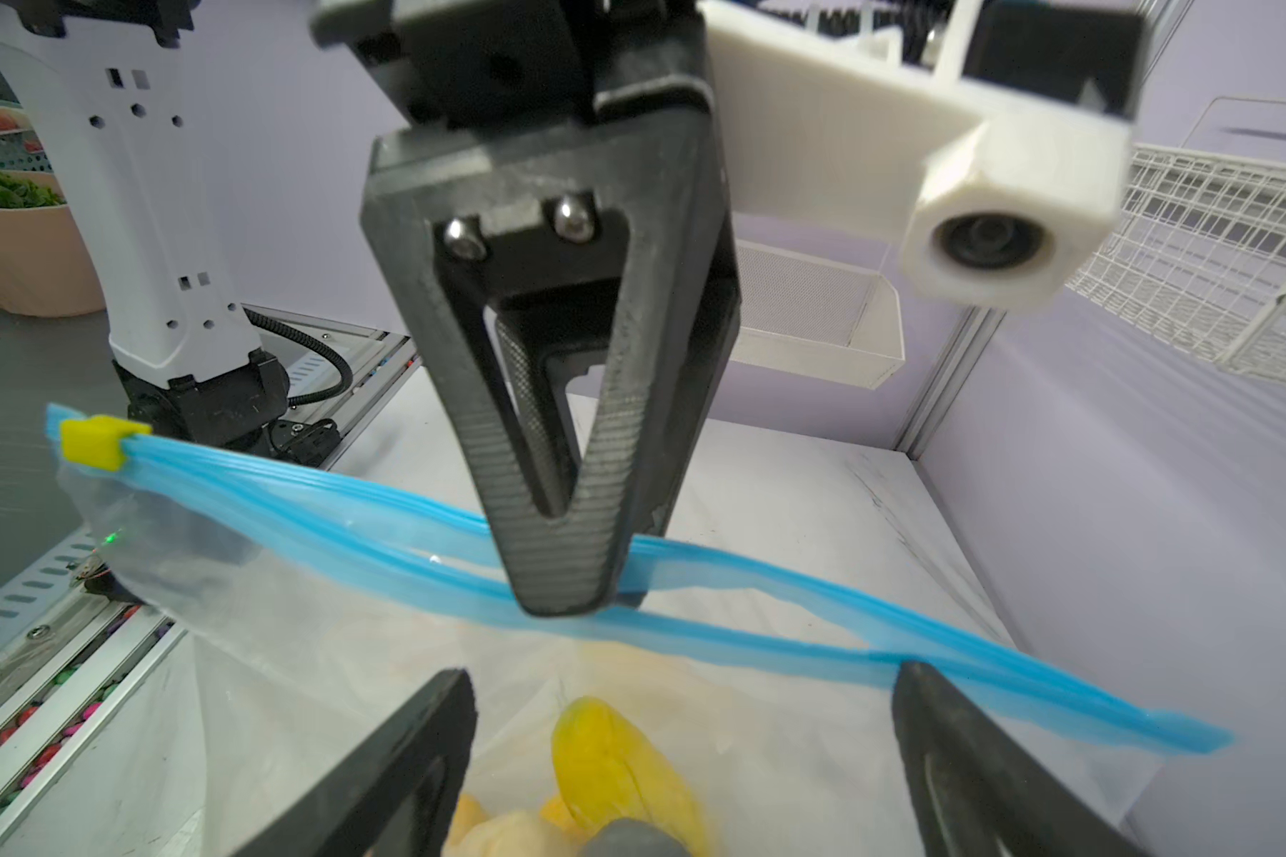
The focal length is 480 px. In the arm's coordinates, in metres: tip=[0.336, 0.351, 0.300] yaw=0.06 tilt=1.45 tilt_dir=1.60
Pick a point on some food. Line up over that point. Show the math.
Food: at (616, 780)
Spot straight below the gripper: below the image
Error right in the image ≈ 0.017 m
Error up in the image ≈ 0.058 m
Image right, in the arm's axes = (cos(yaw), sin(yaw)) = (cos(0.06), sin(0.06)) = (0.998, 0.060)
Image up, in the arm's axes = (-sin(yaw), cos(yaw)) = (-0.060, 0.998)
Move = error right × image right + error up × image up = 0.017 × (0.998, 0.060) + 0.058 × (-0.060, 0.998) = (0.013, 0.059) m
New position = tip + move = (0.336, 0.351) + (0.013, 0.059) = (0.349, 0.410) m
Length of the move = √(0.013² + 0.059²) = 0.060 m
Lined up already (within 0.02 m)? 0.060 ≥ 0.02, so no
